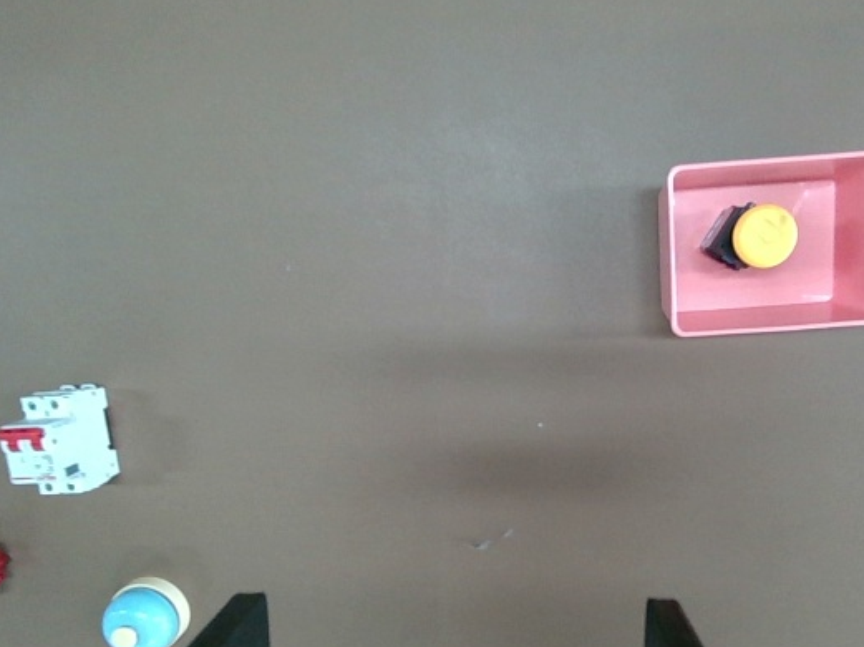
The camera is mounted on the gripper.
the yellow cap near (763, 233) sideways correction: Right 7 inches.
